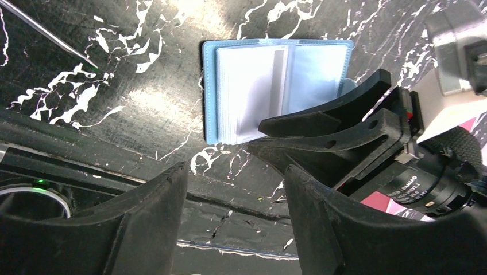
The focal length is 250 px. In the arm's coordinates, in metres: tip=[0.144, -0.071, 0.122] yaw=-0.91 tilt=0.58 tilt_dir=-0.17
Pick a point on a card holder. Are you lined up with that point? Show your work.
Card holder: at (273, 77)
Going straight down, the gripper lands at: (185, 107)
Error right in the image ≈ 0.089 m
Error up in the image ≈ 0.022 m
Image right, in the arm's axes = (cos(yaw), sin(yaw)) = (cos(-0.91), sin(-0.91)) = (0.614, -0.790)
Image up, in the arm's axes = (-sin(yaw), cos(yaw)) = (0.790, 0.614)
Move = error right × image right + error up × image up = 0.089 × (0.614, -0.790) + 0.022 × (0.790, 0.614) = (0.072, -0.057) m
New position = tip + move = (0.144, -0.071) + (0.072, -0.057) = (0.216, -0.128) m
Distance to move = √(0.072² + (-0.057)²) = 0.092 m
Lined up (within 0.02 m)? 0.092 ≥ 0.02, so no
